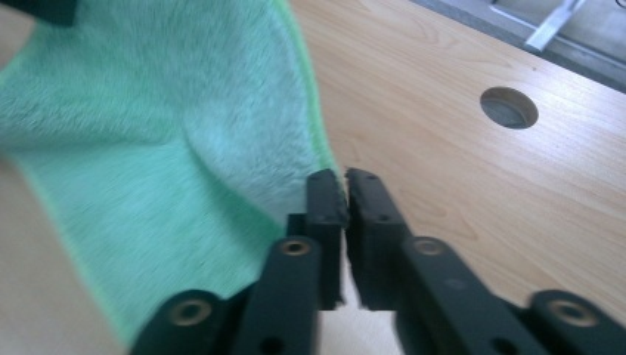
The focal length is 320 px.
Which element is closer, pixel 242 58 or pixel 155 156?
pixel 242 58

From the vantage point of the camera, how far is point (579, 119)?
280mm

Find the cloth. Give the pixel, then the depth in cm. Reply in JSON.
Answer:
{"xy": [169, 148], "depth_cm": 23.8}

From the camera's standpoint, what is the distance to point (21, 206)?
22.5cm

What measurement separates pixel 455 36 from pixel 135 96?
0.308m

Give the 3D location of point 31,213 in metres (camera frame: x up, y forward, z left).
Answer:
(-0.025, 0.222, 0.196)

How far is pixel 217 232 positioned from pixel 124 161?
9.2cm

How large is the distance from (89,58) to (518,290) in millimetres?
316

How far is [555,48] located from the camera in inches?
49.40

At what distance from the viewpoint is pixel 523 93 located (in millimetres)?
293

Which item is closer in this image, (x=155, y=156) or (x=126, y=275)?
(x=126, y=275)

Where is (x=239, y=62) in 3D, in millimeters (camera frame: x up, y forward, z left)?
(66, 183, 41)

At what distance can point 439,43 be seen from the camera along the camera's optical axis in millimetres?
326

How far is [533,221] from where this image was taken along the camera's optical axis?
0.751 feet

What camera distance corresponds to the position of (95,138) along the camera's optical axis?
22.8 centimetres

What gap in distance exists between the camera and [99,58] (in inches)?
8.19

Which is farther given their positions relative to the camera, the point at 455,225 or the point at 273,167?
the point at 455,225

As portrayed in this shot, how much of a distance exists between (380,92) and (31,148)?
276mm
